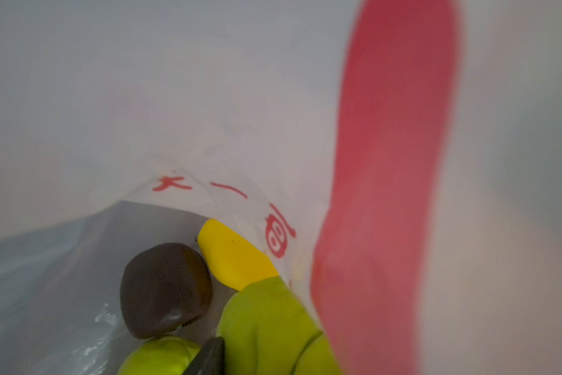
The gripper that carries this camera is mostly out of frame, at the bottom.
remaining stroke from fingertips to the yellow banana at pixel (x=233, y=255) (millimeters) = 84
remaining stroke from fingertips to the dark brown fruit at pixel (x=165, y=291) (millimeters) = 65
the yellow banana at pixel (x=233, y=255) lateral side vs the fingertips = left
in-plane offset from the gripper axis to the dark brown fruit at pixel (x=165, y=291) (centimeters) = 8 to the left and 3 down
